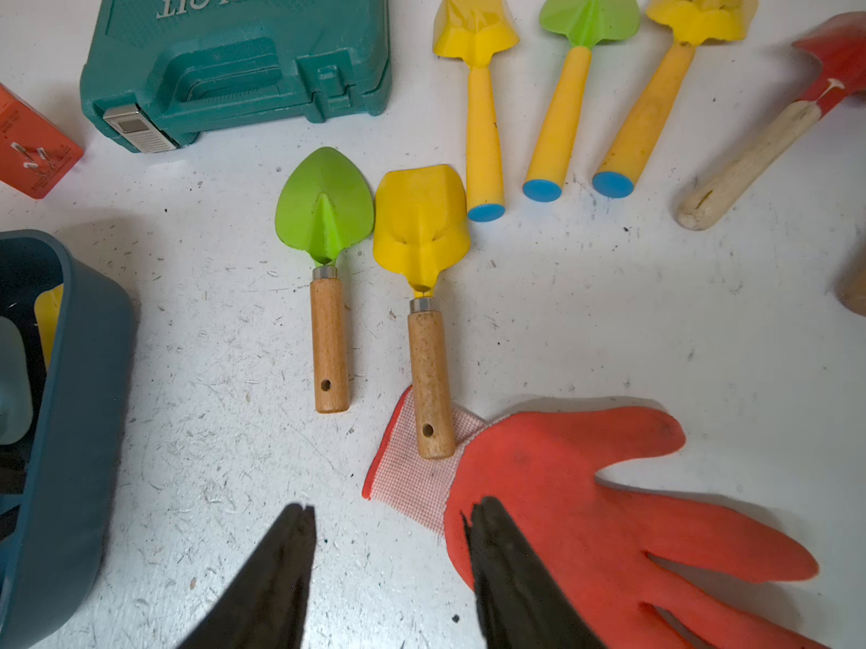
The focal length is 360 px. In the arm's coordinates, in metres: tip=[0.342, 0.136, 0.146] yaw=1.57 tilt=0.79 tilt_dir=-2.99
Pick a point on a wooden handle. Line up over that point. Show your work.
Wooden handle: at (435, 429)
Going straight down, the gripper lands at: (417, 481)
Gap right in the image ≈ 0.012 m
Gap up in the image ≈ 0.027 m
Image right, in the arm's axes = (cos(yaw), sin(yaw)) = (cos(1.57), sin(1.57)) = (0.001, 1.000)
Image up, in the arm's axes = (-sin(yaw), cos(yaw)) = (-1.000, 0.001)
Move = gap right × image right + gap up × image up = 0.012 × (0.001, 1.000) + 0.027 × (-1.000, 0.001) = (-0.027, 0.012) m
Target = tip + move = (0.342, 0.136) + (-0.027, 0.012) = (0.315, 0.148) m
Length of the move = √((-0.027)² + 0.012²) = 0.030 m
Lined up before the move (within 0.02 m)? 0.030 ≥ 0.02, so no
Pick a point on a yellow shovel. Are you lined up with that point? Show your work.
Yellow shovel: at (474, 32)
Going straight down, the gripper lands at: (417, 481)
Gap right in the image ≈ 0.051 m
Gap up in the image ≈ 0.293 m
Image right, in the arm's axes = (cos(yaw), sin(yaw)) = (cos(1.57), sin(1.57)) = (0.001, 1.000)
Image up, in the arm's axes = (-sin(yaw), cos(yaw)) = (-1.000, 0.001)
Move = gap right × image right + gap up × image up = 0.051 × (0.001, 1.000) + 0.293 × (-1.000, 0.001) = (-0.293, 0.051) m
Target = tip + move = (0.342, 0.136) + (-0.293, 0.051) = (0.049, 0.187) m
Length of the move = √((-0.293)² + 0.051²) = 0.297 m
Lined up (within 0.02 m)? 0.297 ≥ 0.02, so no
